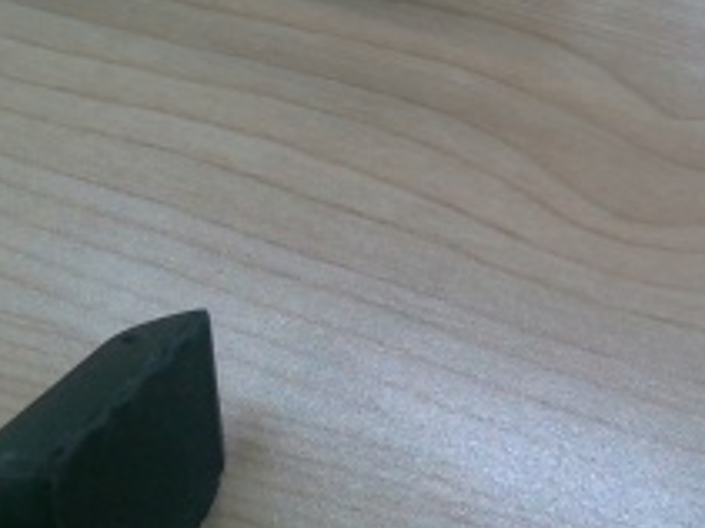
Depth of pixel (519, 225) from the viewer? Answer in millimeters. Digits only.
118
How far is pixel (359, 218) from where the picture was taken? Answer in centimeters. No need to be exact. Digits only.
12
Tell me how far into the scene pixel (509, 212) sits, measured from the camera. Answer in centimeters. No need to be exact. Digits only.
12
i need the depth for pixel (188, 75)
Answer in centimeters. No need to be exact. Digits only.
14
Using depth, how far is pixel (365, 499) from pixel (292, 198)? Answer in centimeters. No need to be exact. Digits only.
5
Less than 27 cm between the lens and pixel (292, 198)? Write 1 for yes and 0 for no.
1
